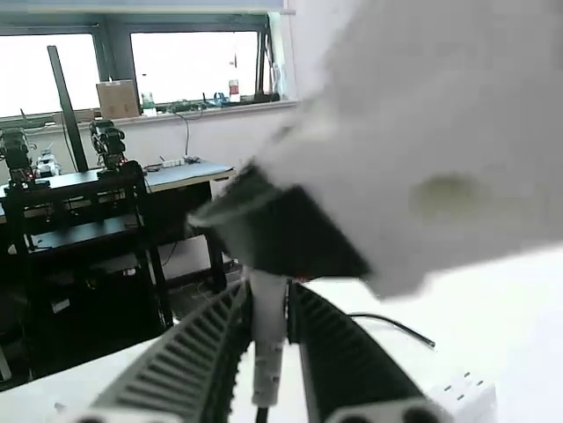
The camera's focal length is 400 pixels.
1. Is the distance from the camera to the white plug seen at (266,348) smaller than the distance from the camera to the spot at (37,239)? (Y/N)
Y
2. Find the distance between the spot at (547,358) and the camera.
Around 0.36m.
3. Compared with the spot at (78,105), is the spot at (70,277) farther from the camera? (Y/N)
N
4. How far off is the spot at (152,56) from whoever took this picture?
It's about 1.95m away.
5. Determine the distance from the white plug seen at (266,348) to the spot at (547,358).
My estimate is 0.35m.
